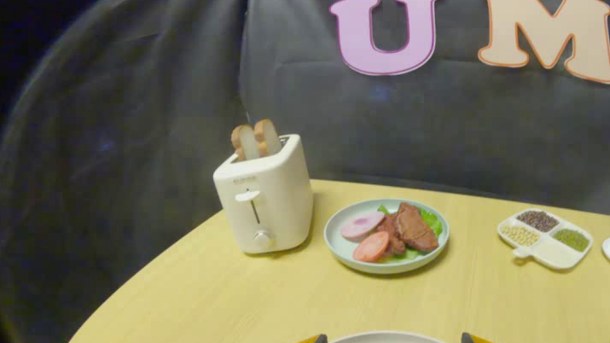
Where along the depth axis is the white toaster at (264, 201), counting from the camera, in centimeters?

44.0 centimeters

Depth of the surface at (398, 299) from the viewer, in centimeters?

30.9 centimeters

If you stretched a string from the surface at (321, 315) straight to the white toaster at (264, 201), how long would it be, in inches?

8.4 inches

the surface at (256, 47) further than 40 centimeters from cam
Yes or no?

yes

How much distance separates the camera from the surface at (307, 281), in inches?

15.2 inches

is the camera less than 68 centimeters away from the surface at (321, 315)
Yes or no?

yes

